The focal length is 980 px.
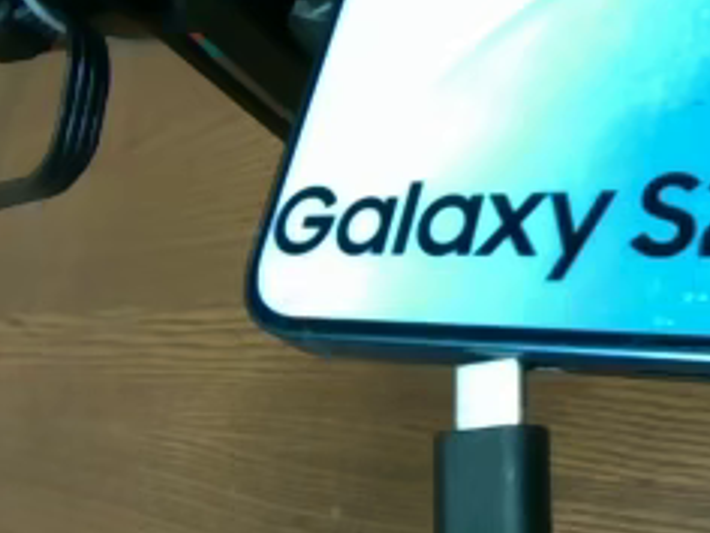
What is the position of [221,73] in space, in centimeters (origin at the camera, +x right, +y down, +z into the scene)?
(-2.2, -3.2, 17.6)

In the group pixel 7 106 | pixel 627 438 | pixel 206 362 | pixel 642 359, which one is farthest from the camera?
pixel 7 106

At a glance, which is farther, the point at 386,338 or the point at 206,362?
the point at 206,362

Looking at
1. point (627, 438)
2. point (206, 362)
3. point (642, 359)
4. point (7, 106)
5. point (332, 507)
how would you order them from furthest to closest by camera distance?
point (7, 106) > point (206, 362) > point (332, 507) > point (627, 438) > point (642, 359)

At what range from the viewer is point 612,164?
96 millimetres

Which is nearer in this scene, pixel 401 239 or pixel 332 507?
pixel 401 239

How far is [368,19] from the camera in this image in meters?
0.126

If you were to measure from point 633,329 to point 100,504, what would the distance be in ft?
1.726

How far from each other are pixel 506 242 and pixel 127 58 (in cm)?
68.3

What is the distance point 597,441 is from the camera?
34.0cm

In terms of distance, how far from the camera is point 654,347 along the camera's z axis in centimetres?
8.5

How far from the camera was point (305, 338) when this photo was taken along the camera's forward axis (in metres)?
0.111

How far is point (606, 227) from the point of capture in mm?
93

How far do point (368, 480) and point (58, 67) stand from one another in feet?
1.768

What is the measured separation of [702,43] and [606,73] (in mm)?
10

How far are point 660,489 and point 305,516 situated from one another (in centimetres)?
18.0

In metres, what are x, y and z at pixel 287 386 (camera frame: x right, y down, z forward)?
(-0.031, 0.059, 0.483)

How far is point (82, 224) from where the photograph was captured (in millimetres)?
709

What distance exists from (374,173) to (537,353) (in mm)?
32

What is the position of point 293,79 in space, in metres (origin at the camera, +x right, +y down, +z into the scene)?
(-0.009, -0.030, 0.167)

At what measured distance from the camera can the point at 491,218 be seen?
4.00 inches

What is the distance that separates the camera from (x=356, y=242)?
0.111m

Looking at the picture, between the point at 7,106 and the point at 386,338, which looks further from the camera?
the point at 7,106
